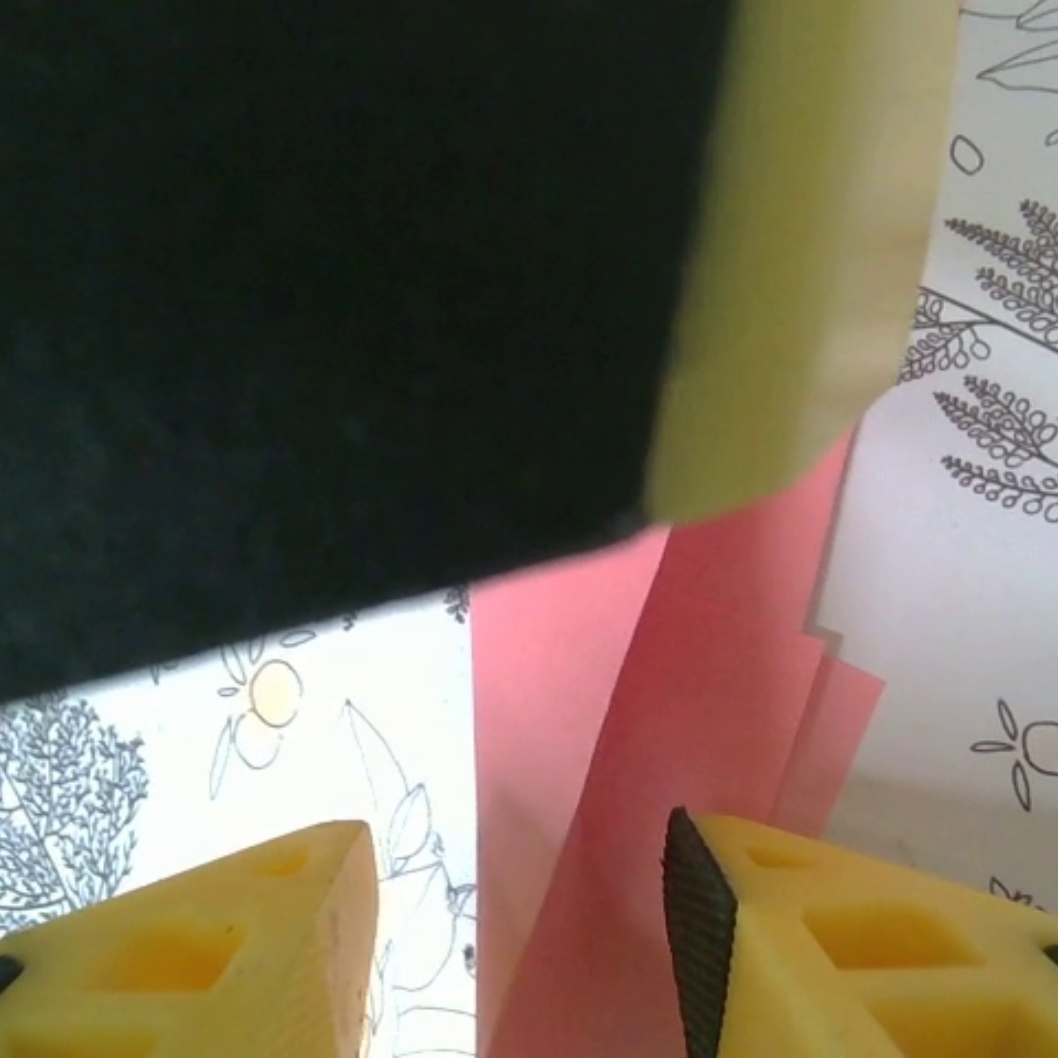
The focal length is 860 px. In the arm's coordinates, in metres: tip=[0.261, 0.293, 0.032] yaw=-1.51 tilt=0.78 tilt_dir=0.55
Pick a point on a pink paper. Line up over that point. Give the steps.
Pink paper: at (549, 627)
Spot straight below the gripper: (591, 836)
Error right in the picture ~ -0.005 m
Error up in the picture ~ 0.027 m
Picture right, in the arm's axes = (cos(yaw), sin(yaw)) = (cos(-1.51), sin(-1.51)) = (0.061, -0.998)
Picture up, in the arm's axes = (-sin(yaw), cos(yaw)) = (0.998, 0.061)
Move = error right * picture right + error up * picture up = -0.005 * (0.061, -0.998) + 0.027 * (0.998, 0.061) = (0.027, 0.007) m
New position = tip + move = (0.261, 0.293) + (0.027, 0.007) = (0.288, 0.300) m
Distance to move = sqrt(0.027**2 + 0.007**2) = 0.028 m
Lined up to begin with (within 0.02 m)? 0.028 >= 0.02, so no
